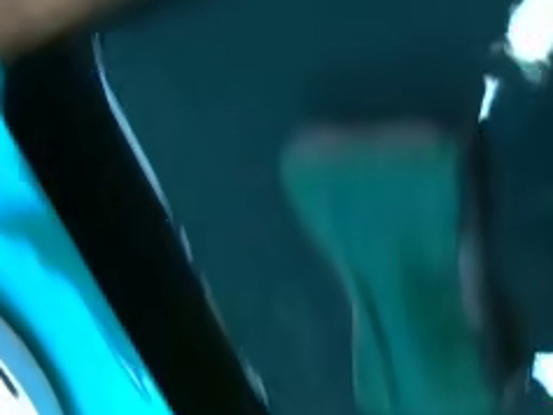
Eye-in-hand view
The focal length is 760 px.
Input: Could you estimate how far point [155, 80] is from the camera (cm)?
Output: 26.9 cm.
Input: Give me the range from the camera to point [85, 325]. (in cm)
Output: Maybe 35.1 cm.
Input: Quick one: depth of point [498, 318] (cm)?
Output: 23.8 cm or so.
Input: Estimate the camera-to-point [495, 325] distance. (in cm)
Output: Point [495, 325] sits about 24.0 cm away.
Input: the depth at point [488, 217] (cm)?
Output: Approximately 22.5 cm.
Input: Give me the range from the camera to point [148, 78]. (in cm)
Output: 27.0 cm.
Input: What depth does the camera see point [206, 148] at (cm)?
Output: Roughly 27.0 cm.
